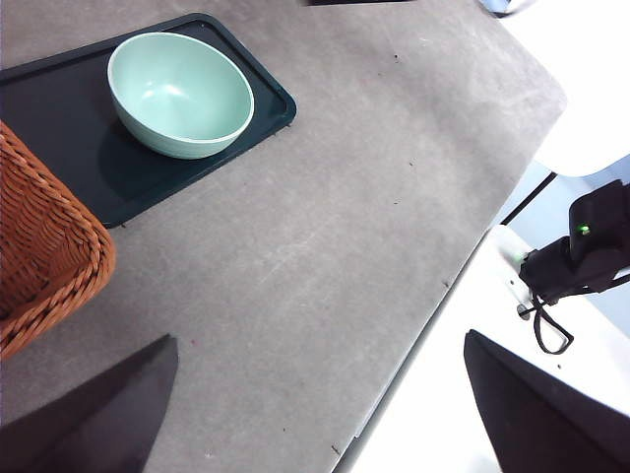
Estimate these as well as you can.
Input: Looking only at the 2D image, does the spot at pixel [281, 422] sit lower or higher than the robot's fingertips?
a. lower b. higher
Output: a
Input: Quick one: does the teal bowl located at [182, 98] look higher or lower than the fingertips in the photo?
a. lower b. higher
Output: b
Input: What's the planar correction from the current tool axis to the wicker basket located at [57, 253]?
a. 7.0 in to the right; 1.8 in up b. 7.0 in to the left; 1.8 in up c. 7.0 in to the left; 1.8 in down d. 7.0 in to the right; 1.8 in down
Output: c
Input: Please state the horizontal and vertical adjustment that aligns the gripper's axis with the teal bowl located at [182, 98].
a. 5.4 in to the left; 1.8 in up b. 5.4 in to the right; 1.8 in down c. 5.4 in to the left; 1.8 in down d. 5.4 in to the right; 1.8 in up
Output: a
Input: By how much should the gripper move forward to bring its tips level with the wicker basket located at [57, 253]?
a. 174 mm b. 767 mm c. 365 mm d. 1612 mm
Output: a
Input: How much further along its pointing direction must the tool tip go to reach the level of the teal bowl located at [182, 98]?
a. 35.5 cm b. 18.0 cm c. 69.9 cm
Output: a
